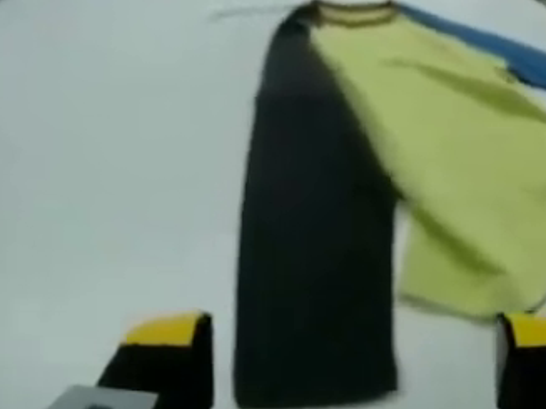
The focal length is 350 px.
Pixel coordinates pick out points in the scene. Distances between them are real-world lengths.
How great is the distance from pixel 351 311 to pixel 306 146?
0.443 ft

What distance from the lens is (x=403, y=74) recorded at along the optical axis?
336 millimetres

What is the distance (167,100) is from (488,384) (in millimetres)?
345

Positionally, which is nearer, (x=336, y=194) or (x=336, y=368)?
(x=336, y=368)

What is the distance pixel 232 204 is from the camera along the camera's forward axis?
250 millimetres

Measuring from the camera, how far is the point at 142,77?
35.4 cm

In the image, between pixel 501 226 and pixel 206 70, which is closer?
pixel 501 226

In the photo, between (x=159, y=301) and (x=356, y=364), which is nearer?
(x=356, y=364)

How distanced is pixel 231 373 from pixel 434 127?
25.1 cm

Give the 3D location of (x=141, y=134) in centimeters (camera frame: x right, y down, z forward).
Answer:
(-12.0, -5.8, 29.8)

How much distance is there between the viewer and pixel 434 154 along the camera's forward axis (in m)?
0.26

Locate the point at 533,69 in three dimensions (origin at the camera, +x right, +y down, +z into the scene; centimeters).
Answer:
(33.7, -17.6, 34.9)

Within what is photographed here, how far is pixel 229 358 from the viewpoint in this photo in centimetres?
18.6

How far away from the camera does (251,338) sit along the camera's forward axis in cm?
19.2

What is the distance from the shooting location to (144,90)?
1.111 feet

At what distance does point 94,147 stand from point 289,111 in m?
0.18

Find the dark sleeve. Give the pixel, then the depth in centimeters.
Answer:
[313,252], 22.1 centimeters

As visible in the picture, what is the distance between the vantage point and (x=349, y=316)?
0.640 feet
